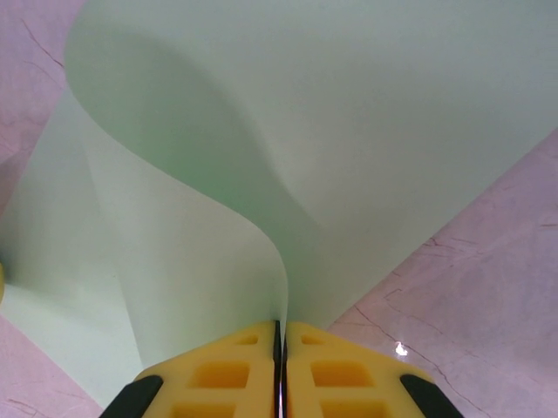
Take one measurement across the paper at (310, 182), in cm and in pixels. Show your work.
Actual span ≈ 13.0 cm
Endpoints: (22, 182), (489, 182)
Span in the image = 489 − 22 = 467 px
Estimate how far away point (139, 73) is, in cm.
8.8
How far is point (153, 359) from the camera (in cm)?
11.4
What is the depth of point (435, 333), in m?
0.09
